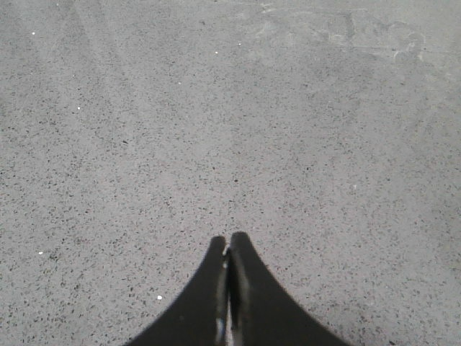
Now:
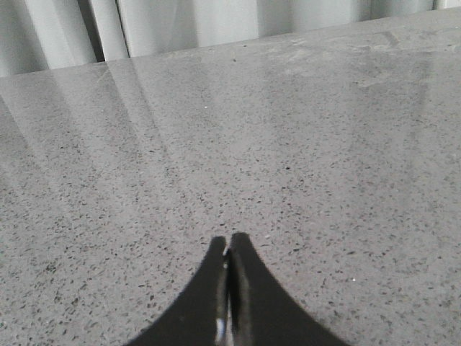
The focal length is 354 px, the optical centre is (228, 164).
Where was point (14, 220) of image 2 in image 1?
[13, 206]
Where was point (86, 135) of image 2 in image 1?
[61, 108]
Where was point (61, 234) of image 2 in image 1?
[56, 225]
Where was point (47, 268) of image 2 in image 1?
[51, 257]
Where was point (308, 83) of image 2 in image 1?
[266, 76]
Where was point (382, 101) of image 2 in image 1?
[321, 115]
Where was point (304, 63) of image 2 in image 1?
[267, 45]
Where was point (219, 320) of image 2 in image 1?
on the gripper
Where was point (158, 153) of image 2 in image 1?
[131, 146]
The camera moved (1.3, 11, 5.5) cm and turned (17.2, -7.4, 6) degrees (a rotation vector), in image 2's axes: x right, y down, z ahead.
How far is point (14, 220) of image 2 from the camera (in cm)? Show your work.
In image 1: (13, 206)
Lens distortion: small
Without the rotation = (13, 206) rotated by (-17.2, 7.4, -6) degrees = (66, 336)
Parallax in y = 336 - 220 = 116 px
Pixels from centre = 336 - 164 = 172 px
Depth = (focal length * move down - pixels from centre * move ahead) / parallax = (354 * 11 - 172 * 5.5) / 116 = (3894 - 946) / 116 = 2948 / 116 = 25.4 cm
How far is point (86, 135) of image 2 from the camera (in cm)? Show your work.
In image 1: (61, 108)
Lens distortion: small
Without the rotation = (61, 108) rotated by (-17.2, 7.4, -6) degrees = (114, 230)
Parallax in y = 230 - 135 = 95 px
Pixels from centre = 230 - 164 = 66 px
Depth = (focal length * move down - pixels from centre * move ahead) / parallax = (354 * 11 - 66 * 5.5) / 95 = (3894 - 363) / 95 = 3531 / 95 = 37.2 cm
